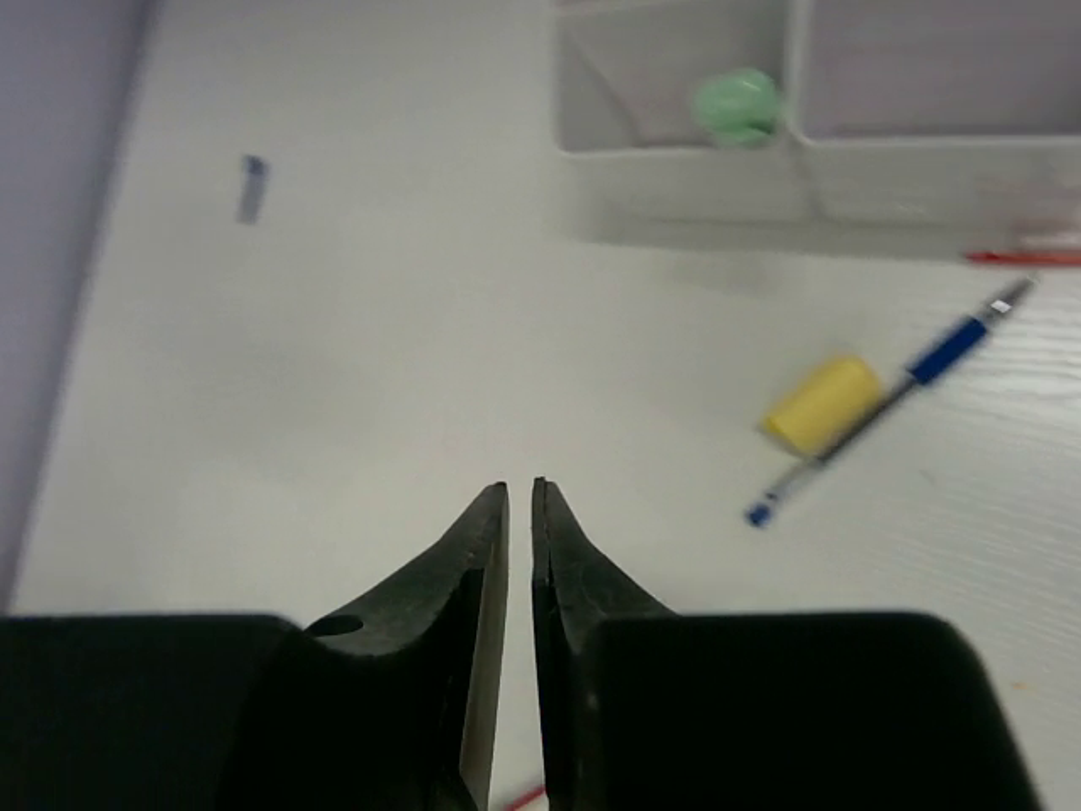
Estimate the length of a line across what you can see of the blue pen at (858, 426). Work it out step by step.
Physical size ≈ 13.7 cm
Edge pixels: (748, 520), (1034, 278)
Size in the image = √((1034 − 748)² + (520 − 278)²) = 375 px
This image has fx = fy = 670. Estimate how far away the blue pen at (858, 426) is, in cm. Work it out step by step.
Depth = focal length × physical size / size in the image = 670 × 13.7 / 375 = 24.5 cm
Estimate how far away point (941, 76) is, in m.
0.230
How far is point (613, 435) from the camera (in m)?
0.316
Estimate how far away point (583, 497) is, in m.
0.320
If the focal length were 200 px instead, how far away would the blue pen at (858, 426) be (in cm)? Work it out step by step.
Depth = focal length × physical size / size in the image = 200 × 13.7 / 375 = 7.3 cm
